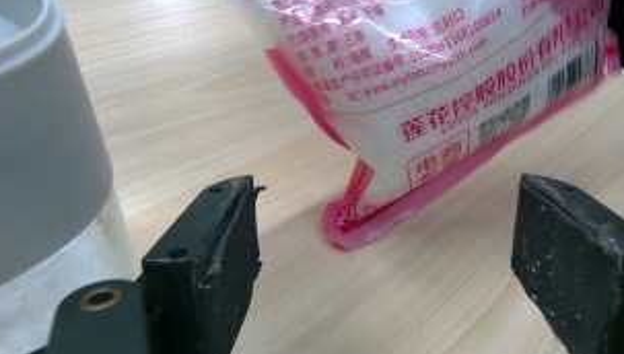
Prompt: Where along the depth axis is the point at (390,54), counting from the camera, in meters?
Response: about 0.138 m

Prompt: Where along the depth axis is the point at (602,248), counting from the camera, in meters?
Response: about 0.069 m

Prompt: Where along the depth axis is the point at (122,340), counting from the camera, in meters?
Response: about 0.060 m

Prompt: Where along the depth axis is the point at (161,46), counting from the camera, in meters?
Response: about 0.283 m

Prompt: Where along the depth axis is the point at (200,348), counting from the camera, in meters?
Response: about 0.072 m

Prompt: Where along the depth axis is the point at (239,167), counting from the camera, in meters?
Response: about 0.207 m

